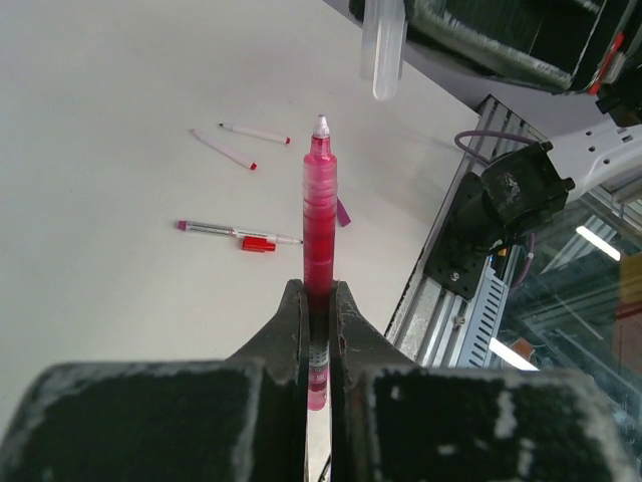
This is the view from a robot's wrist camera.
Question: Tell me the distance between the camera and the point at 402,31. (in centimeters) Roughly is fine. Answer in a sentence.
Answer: Its depth is about 9 centimetres.

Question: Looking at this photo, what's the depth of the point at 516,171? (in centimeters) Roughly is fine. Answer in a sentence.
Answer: It's about 41 centimetres away.

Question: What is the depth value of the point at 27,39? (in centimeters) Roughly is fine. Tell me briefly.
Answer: Looks like 43 centimetres.

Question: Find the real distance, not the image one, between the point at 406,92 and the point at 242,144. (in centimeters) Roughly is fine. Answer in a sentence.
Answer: I get 30 centimetres.

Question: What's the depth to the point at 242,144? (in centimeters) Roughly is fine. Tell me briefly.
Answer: Estimated at 47 centimetres.

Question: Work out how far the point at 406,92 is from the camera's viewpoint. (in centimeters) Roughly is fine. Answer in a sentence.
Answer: It's roughly 62 centimetres from the lens.

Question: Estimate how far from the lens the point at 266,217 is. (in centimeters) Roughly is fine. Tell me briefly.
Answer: Roughly 44 centimetres.

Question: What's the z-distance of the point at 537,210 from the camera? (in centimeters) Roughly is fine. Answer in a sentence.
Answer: Its depth is about 41 centimetres.

